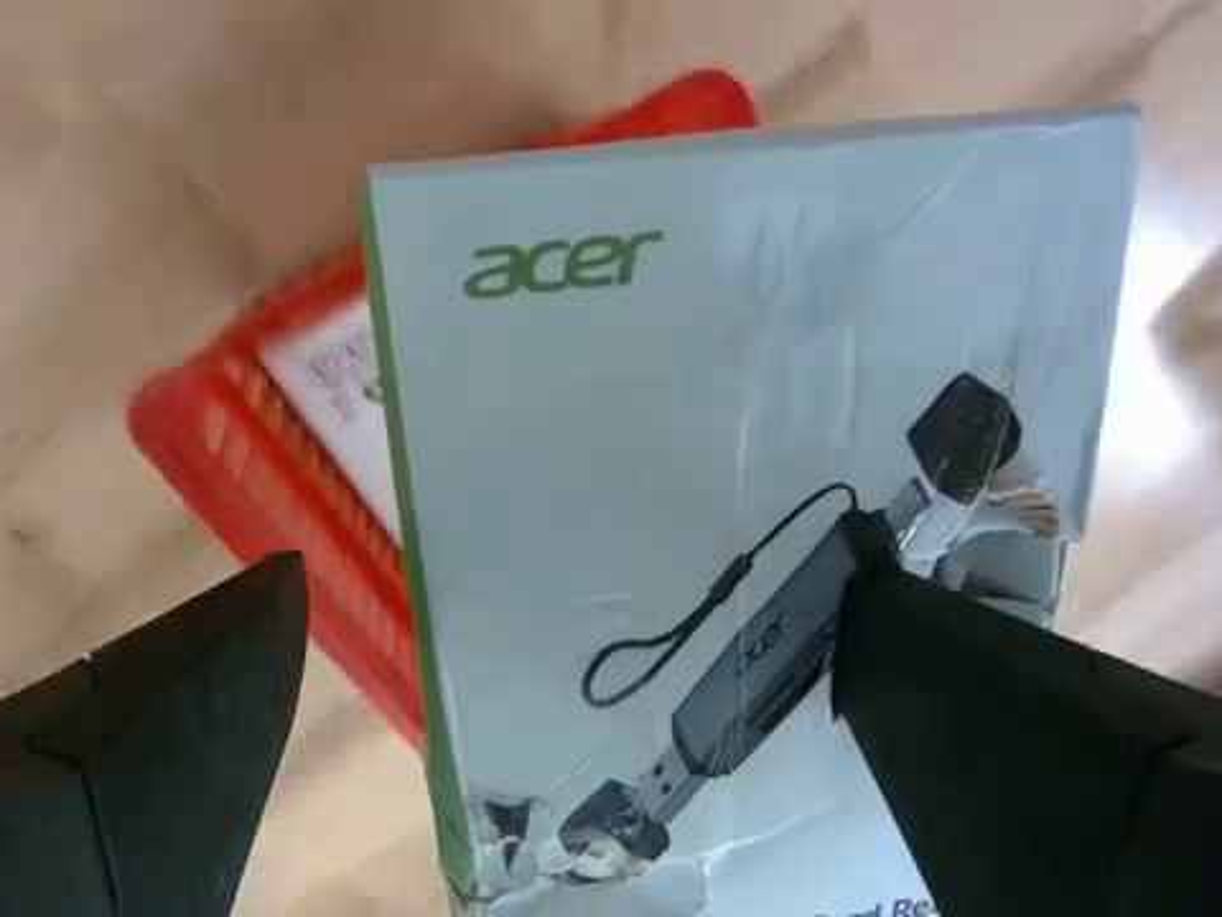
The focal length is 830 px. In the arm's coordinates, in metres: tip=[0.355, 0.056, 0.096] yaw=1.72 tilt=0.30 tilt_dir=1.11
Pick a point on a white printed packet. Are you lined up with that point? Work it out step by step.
White printed packet: pixel (765, 485)
Spot straight below the gripper: (585, 596)
Gap right in the picture ≈ 0.016 m
Gap up in the picture ≈ 0.021 m
Picture right, in the arm's axes = (cos(yaw), sin(yaw)) = (cos(1.72), sin(1.72)) = (-0.149, 0.989)
Picture up, in the arm's axes = (-sin(yaw), cos(yaw)) = (-0.989, -0.149)
Move = gap right × picture right + gap up × picture up = 0.016 × (-0.149, 0.989) + 0.021 × (-0.989, -0.149) = (-0.023, 0.013) m
New position = tip + move = (0.355, 0.056) + (-0.023, 0.013) = (0.332, 0.069) m
Distance to move = √((-0.023)² + 0.013²) = 0.026 m
Lined up (within 0.02 m)? 0.026 ≥ 0.02, so no
